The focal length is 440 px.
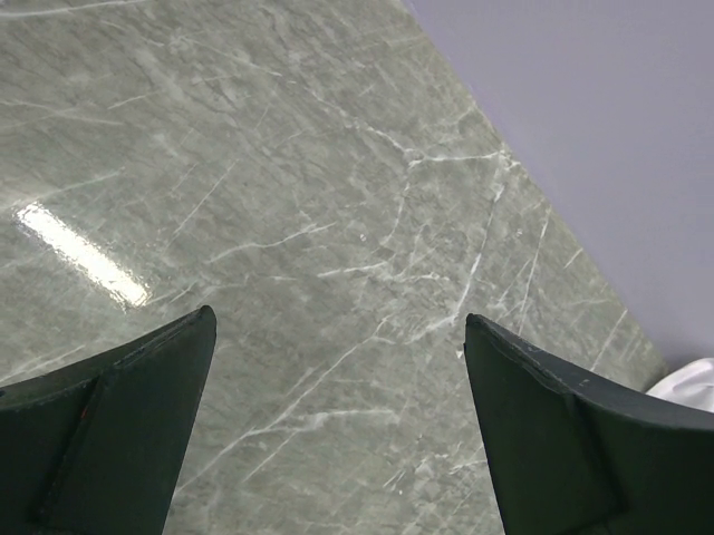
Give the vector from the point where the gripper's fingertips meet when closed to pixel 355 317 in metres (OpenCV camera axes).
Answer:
(0.006, 0.028, 0.276)

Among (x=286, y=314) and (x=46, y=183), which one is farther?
(x=286, y=314)

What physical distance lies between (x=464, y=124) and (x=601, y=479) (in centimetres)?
54.0

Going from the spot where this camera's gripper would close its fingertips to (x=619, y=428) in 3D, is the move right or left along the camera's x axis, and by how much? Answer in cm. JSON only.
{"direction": "right", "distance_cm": 4.4}

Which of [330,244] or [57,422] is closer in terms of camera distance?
[57,422]

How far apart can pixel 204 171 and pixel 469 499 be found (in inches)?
17.02

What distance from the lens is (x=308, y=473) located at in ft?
1.244

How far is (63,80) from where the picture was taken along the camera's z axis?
316 mm

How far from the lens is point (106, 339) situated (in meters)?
0.310

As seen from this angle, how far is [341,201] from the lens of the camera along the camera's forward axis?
43.5cm

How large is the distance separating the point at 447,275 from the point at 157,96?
13.34 inches

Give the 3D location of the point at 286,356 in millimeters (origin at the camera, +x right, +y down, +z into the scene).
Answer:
(-61, 75, 382)

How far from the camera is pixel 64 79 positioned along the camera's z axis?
0.316 meters

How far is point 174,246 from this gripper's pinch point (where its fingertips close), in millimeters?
240

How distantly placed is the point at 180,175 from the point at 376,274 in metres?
0.205

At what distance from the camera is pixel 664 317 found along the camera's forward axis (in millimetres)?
686

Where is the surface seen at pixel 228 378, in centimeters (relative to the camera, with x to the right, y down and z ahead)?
(-10.3, 8.8, 35.3)

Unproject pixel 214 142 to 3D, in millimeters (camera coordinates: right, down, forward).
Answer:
(-120, -110, 372)

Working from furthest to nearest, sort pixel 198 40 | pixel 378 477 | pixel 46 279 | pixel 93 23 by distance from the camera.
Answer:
pixel 378 477, pixel 198 40, pixel 93 23, pixel 46 279

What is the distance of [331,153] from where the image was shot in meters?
0.435

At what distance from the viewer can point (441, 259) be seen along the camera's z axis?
0.498 metres

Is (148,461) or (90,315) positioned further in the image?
(90,315)

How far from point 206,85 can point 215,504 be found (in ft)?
1.130

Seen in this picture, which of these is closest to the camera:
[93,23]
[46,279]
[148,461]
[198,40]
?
[148,461]

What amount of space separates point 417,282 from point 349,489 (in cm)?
21.6

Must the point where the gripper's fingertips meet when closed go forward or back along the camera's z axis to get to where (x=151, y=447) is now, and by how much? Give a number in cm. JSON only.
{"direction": "back", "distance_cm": 4.4}

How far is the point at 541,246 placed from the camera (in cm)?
60.6
